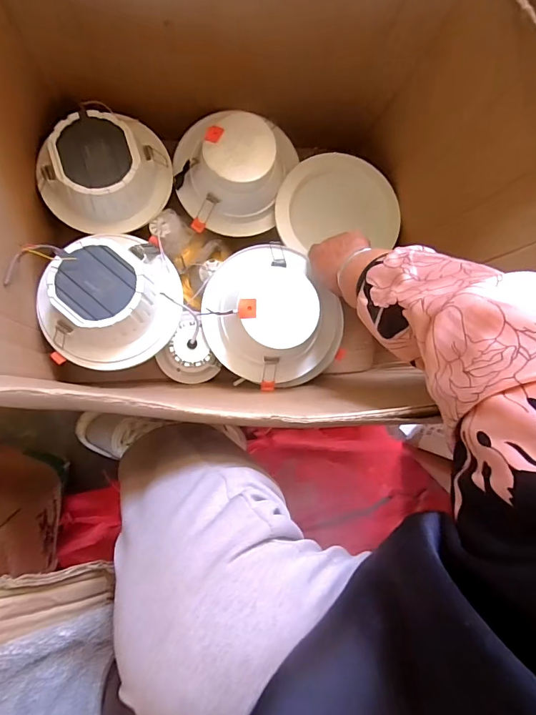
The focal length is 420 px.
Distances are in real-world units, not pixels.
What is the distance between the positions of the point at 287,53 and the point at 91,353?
1.647 feet

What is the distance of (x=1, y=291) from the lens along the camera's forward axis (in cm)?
45.0

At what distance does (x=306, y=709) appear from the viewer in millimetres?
174

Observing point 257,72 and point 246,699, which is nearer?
point 246,699

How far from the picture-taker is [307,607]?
0.213 m

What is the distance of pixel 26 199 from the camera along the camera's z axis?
53.0cm

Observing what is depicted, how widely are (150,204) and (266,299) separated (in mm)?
235

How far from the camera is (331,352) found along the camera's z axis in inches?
23.64

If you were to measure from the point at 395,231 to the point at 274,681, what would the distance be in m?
0.587

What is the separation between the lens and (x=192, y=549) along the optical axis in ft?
0.739

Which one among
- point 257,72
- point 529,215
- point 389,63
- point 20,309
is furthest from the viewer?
point 257,72

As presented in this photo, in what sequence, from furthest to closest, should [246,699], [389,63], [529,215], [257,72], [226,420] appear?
[257,72] → [389,63] → [529,215] → [226,420] → [246,699]

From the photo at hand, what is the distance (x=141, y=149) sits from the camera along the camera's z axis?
55.9 centimetres

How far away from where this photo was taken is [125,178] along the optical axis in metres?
0.536

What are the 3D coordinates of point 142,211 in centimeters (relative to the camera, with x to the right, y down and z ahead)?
(-17.6, -20.5, 58.7)

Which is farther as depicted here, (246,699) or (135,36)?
(135,36)

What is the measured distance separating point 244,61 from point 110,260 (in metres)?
0.368

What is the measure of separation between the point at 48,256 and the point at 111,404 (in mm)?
329

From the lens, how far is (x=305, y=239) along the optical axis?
2.065 ft

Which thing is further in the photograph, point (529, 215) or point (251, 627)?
point (529, 215)

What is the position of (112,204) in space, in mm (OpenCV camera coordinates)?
(-204, -200, 548)

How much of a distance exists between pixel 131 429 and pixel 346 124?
575mm

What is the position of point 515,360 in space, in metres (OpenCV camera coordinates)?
(0.130, 0.001, 0.220)
